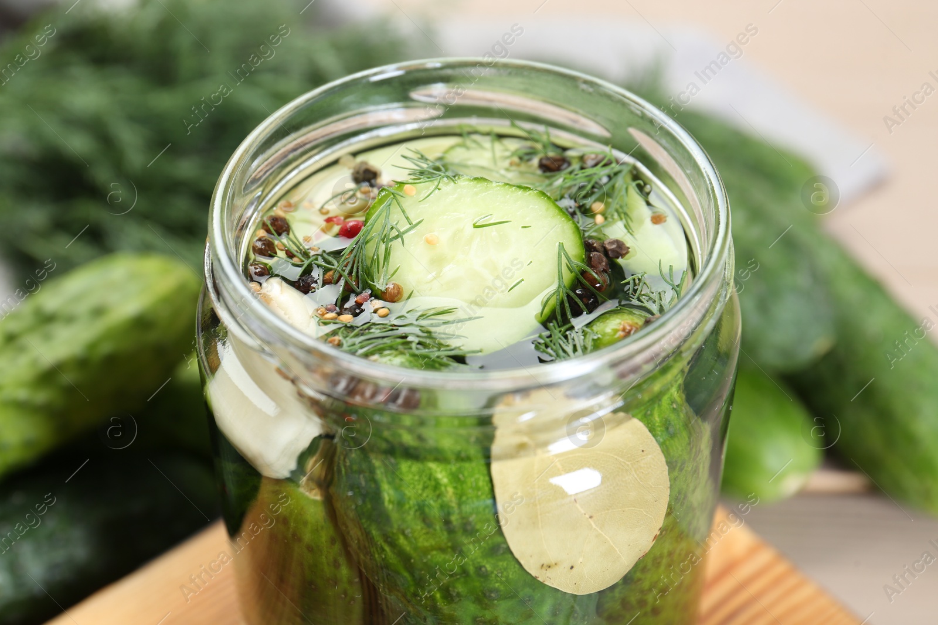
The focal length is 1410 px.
Do you know how wide the cucumber slice at (476, 255) is?
1.4 inches.

The jar mouth at (501, 379) and the cucumber slice at (476, 255): distance?
1.3 inches.

what length is the jar mouth
3.1 inches.

